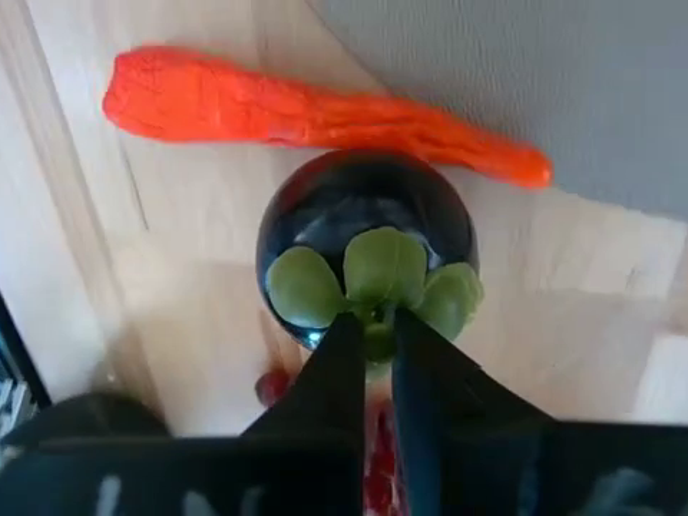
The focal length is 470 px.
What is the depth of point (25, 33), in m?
0.19
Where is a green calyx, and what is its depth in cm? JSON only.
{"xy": [390, 284], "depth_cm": 10.8}
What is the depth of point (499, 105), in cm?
14.6
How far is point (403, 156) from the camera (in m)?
0.13
